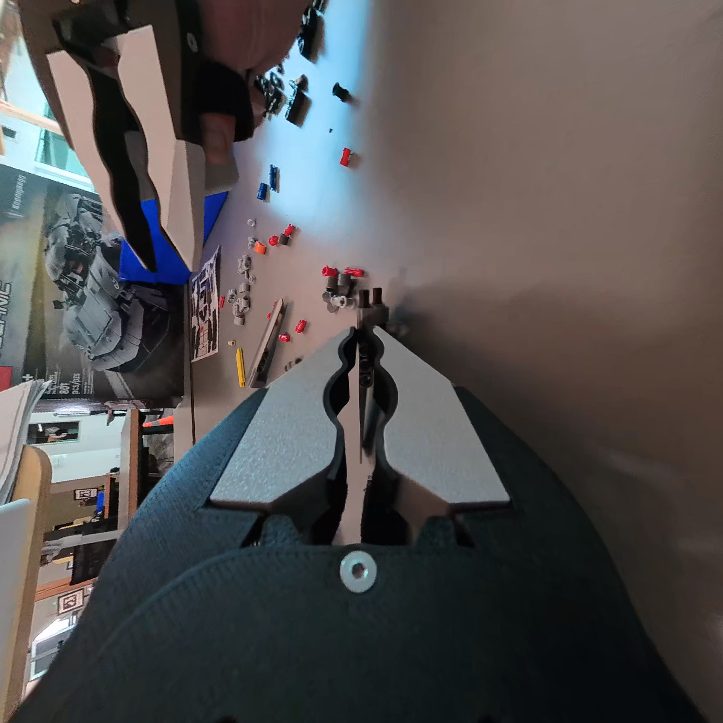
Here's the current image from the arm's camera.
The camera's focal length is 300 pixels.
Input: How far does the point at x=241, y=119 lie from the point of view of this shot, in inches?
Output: about 6.8 in
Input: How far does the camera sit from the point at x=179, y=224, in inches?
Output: about 6.4 in
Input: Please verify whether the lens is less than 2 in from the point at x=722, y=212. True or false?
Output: false
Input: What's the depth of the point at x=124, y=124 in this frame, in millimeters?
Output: about 164 mm
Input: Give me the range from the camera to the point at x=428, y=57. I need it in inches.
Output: about 6.0 in
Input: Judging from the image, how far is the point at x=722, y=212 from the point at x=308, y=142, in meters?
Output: about 0.258 m
